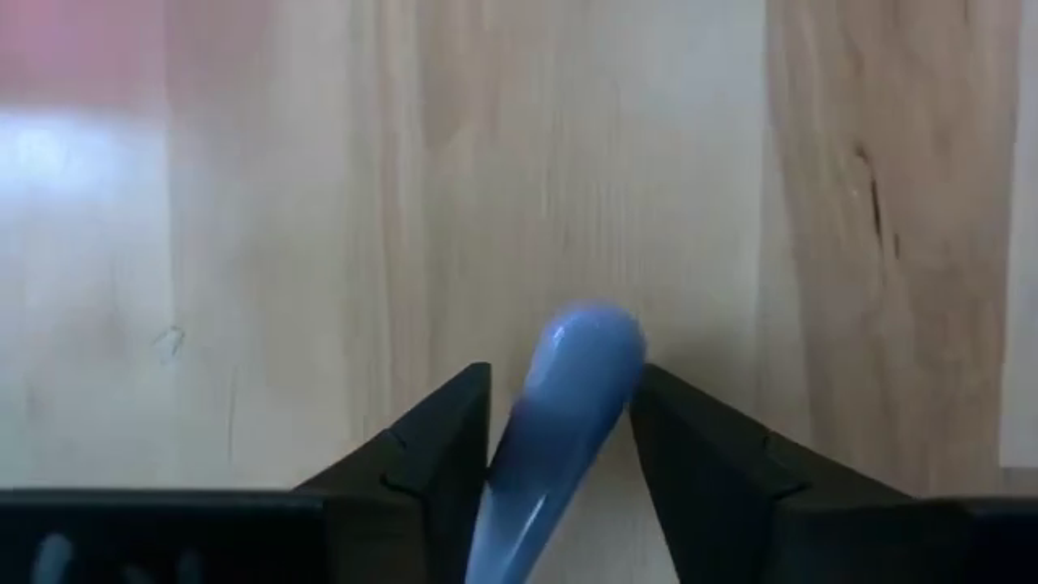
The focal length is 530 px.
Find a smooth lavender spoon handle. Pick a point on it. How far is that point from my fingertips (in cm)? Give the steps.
Where the fingertips would meet: at (571, 388), depth ~ 11.0 cm
Smooth lavender spoon handle: at (589, 356), depth ~ 8.3 cm
Forward = object depth - fingertip depth = 8.3 - 11.0 = -2.7 cm
Right of the fingertips ~ 0.0 cm
Down from the fingertips ~ -1.0 cm
Distance = sqrt(forward**2 + right**2 + down**2) = sqrt((-2.7)**2 + 0.0**2 + (-1.0)**2) = 2.9 cm
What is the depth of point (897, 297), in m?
0.093
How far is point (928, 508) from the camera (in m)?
0.040
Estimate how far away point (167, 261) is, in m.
0.120
